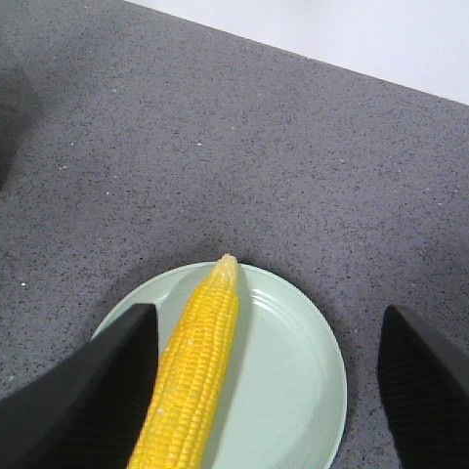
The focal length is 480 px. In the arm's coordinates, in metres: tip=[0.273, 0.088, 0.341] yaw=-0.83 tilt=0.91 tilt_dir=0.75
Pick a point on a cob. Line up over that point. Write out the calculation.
Cob: at (192, 363)
Going straight down, the gripper lands at: (266, 448)
Offset right in the image ~ -0.051 m
Offset up in the image ~ 0.048 m
Image right, in the arm's axes = (cos(yaw), sin(yaw)) = (cos(-0.83), sin(-0.83)) = (0.675, -0.738)
Image up, in the arm's axes = (-sin(yaw), cos(yaw)) = (0.738, 0.675)
Move = offset right * image right + offset up * image up = -0.051 * (0.675, -0.738) + 0.048 * (0.738, 0.675) = (0.001, 0.070) m
New position = tip + move = (0.273, 0.088) + (0.001, 0.070) = (0.274, 0.158) m
Length of the move = sqrt(0.001**2 + 0.070**2) = 0.070 m
Lined up to begin with (within 0.02 m)? 0.070 >= 0.02, so no
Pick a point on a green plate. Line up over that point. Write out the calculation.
Green plate: at (282, 409)
Going straight down, the gripper lands at: (266, 448)
Offset right in the image ~ 0.011 m
Offset up in the image ~ 0.024 m
Image right, in the arm's axes = (cos(yaw), sin(yaw)) = (cos(-0.83), sin(-0.83)) = (0.675, -0.738)
Image up, in the arm's axes = (-sin(yaw), cos(yaw)) = (0.738, 0.675)
Move = offset right * image right + offset up * image up = 0.011 * (0.675, -0.738) + 0.024 * (0.738, 0.675) = (0.025, 0.008) m
New position = tip + move = (0.273, 0.088) + (0.025, 0.008) = (0.298, 0.096) m
Length of the move = sqrt(0.025**2 + 0.008**2) = 0.026 m
Lined up to begin with (within 0.02 m)? 0.026 >= 0.02, so no
